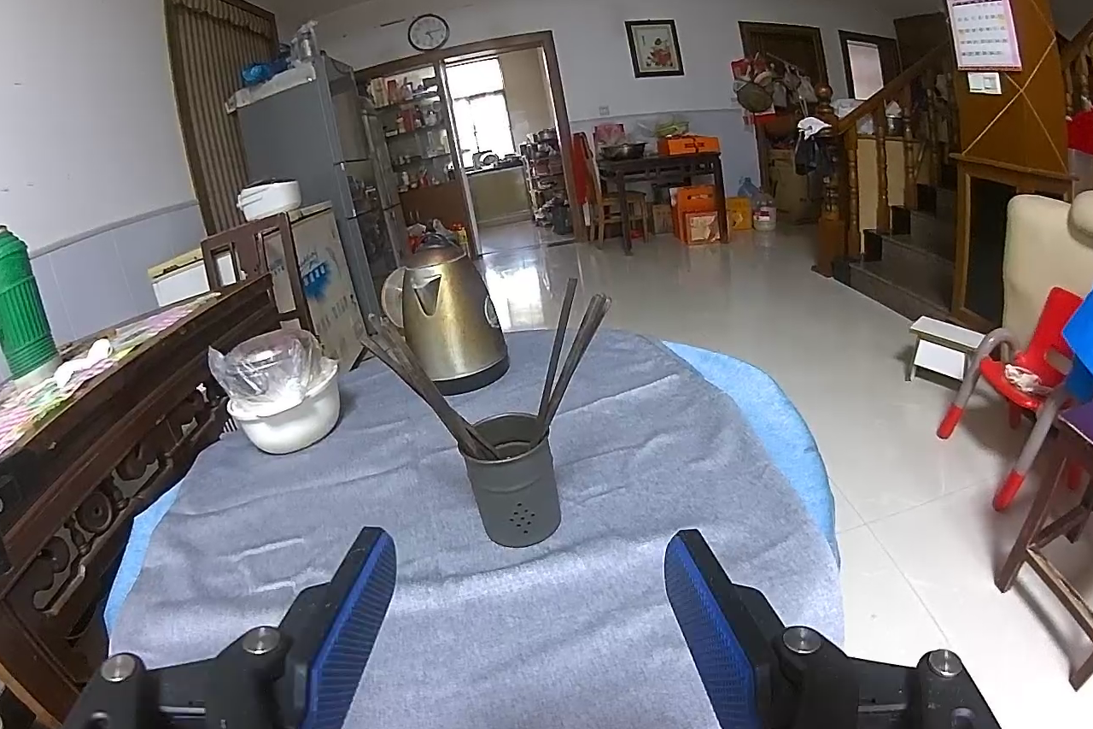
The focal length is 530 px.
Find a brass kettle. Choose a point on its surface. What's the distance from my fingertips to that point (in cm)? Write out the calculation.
Where the fingertips would meet: pixel (529, 541), depth ≈ 12.9 cm
Brass kettle: pixel (438, 300), depth ≈ 72.5 cm
Ahead = object depth - fingertip depth = 72.5 - 12.9 = 59.6 cm
Right of the fingertips ≈ -12.2 cm
Down from the fingertips ≈ -17.1 cm
Straight-line distance = sqrt(ahead^2 + right^2 + down^2) = sqrt(59.6^2 + (-12.2)^2 + (-17.1)^2) = 63.2 cm
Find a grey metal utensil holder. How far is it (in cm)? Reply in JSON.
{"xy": [514, 489], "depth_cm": 43.3}
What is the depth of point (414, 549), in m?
0.48
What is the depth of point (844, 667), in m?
0.07
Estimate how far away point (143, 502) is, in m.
0.62
